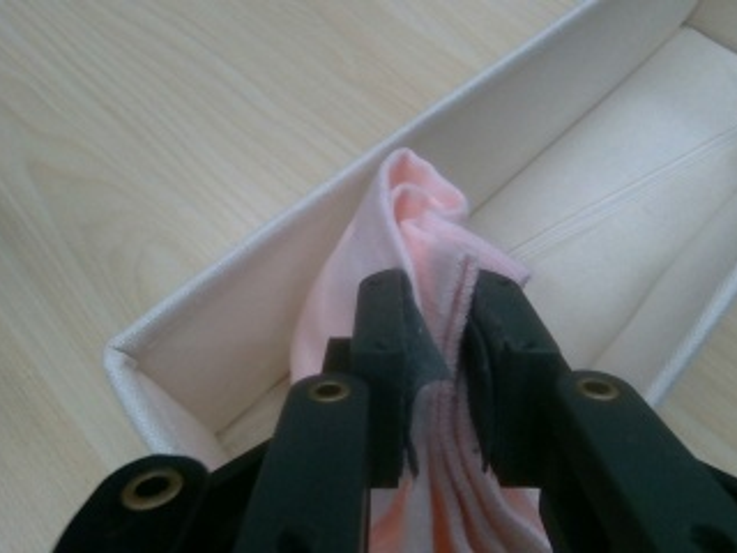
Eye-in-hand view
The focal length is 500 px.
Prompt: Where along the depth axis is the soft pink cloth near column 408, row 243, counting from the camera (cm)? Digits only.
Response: 11.2

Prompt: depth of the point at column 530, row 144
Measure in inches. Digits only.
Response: 9.5

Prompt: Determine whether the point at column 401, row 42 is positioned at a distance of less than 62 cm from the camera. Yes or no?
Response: yes

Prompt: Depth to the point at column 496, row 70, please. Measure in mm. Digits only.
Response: 164

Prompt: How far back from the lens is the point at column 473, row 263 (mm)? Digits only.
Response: 98

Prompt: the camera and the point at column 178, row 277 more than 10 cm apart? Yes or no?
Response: yes

